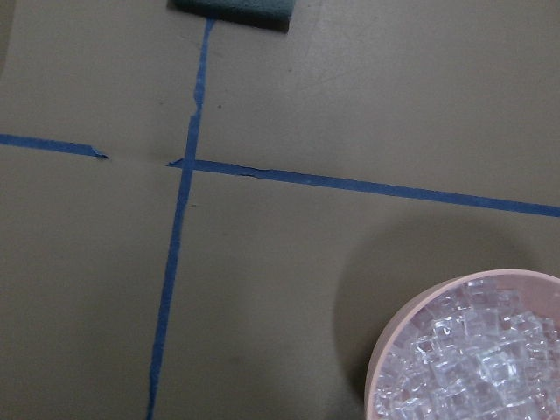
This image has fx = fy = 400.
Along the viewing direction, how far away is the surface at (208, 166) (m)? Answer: 0.376m
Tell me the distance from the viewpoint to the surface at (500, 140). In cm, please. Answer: 39.0cm
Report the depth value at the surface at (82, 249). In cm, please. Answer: 36.6cm
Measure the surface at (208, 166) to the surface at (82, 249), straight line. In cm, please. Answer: 13.6cm
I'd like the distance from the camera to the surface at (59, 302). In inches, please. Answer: 14.3in
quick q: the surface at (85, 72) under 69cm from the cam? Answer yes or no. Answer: yes
